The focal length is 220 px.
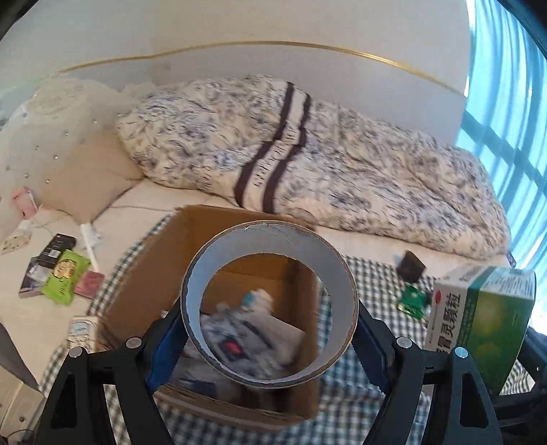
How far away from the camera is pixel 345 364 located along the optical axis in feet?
0.94

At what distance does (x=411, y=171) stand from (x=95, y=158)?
3.909 feet

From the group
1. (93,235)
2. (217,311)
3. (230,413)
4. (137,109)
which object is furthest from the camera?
(137,109)

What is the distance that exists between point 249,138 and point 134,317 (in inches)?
27.51

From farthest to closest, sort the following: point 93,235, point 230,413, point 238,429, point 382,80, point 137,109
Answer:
point 382,80
point 137,109
point 93,235
point 238,429
point 230,413

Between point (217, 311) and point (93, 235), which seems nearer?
point (217, 311)

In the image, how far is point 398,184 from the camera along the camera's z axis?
678mm

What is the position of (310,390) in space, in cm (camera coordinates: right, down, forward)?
(3.4, 14.9, 15.6)

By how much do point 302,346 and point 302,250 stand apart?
0.577ft

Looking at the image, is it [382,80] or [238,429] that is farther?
[382,80]

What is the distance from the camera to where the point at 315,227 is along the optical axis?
22.90 inches

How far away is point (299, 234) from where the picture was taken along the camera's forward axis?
11.2 centimetres

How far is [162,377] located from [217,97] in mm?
916

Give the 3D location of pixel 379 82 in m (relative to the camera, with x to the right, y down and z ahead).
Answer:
(0.580, -0.774, 0.943)

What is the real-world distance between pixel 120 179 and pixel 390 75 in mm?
1373

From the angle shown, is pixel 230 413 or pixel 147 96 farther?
pixel 147 96

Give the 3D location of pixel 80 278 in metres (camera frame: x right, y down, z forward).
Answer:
(-0.438, 0.117, 0.351)

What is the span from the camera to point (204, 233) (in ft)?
1.25

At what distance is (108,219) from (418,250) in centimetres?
91.3

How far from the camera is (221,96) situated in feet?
2.53

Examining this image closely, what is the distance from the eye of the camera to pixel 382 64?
0.88m

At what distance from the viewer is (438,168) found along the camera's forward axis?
64.7cm

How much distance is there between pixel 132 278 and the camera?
0.23 meters
